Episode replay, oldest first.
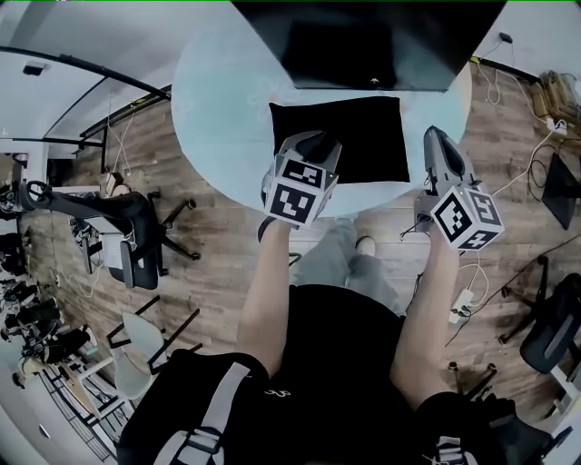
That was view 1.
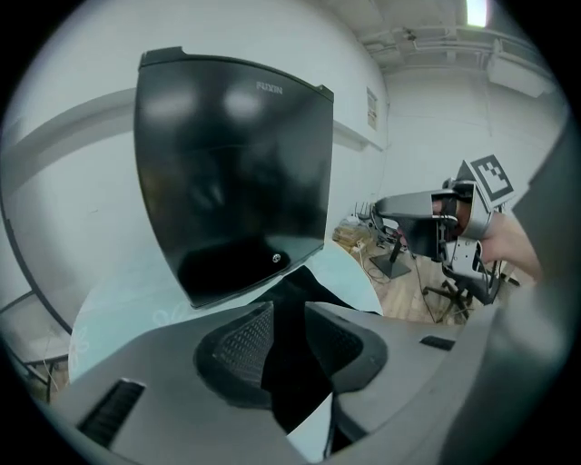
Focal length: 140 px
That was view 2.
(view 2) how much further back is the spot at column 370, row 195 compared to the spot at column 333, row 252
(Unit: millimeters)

1676 mm

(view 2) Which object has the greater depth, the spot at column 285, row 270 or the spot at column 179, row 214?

the spot at column 285, row 270

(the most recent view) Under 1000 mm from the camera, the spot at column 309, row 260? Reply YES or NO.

YES

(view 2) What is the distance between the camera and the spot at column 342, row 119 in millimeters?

1005 mm

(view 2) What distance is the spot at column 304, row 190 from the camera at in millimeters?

299 mm

